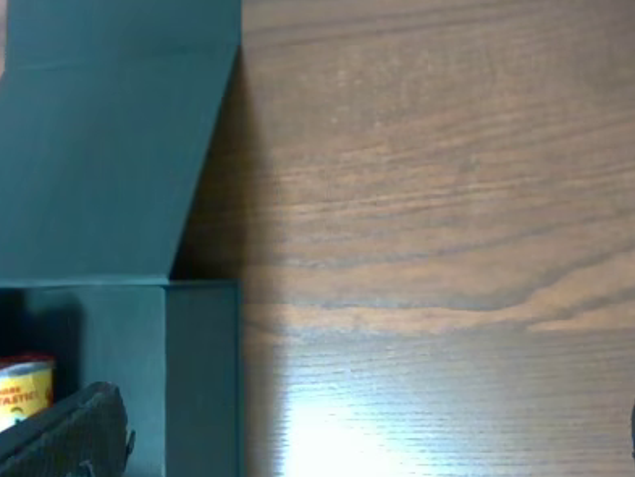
What distance is pixel x=579, y=443 from the camera at?
Answer: approximately 28.1 cm
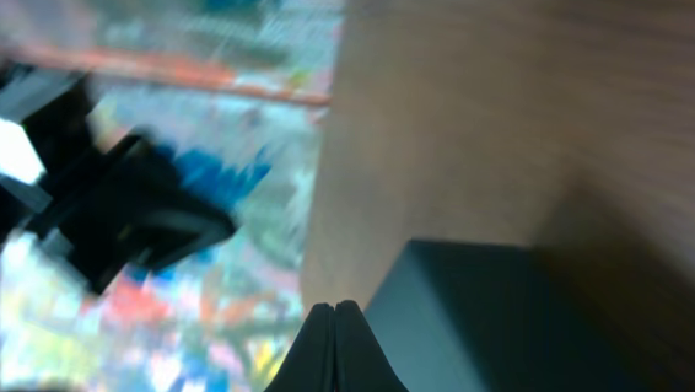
What distance is pixel x=117, y=46 from the camera at?
Answer: approximately 98.9 cm
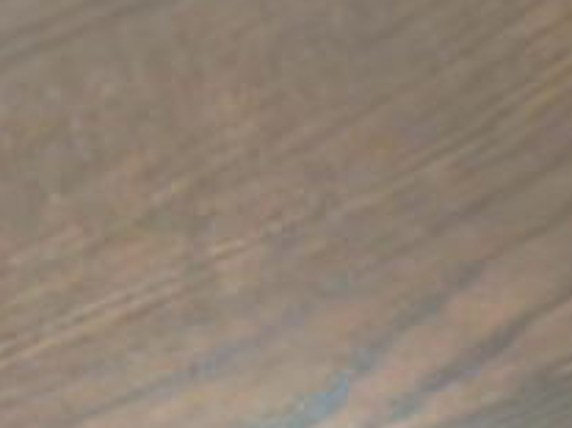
What distance is pixel x=95, y=178 from the camera at?
Answer: approximately 36.0 cm
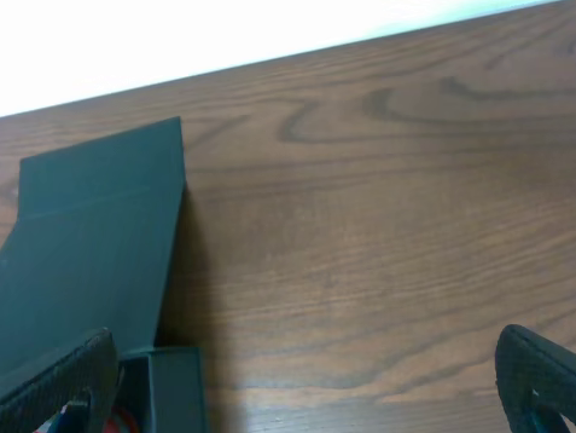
What distance is pixel x=431, y=409 from the camera at?
Answer: approximately 30.6 cm
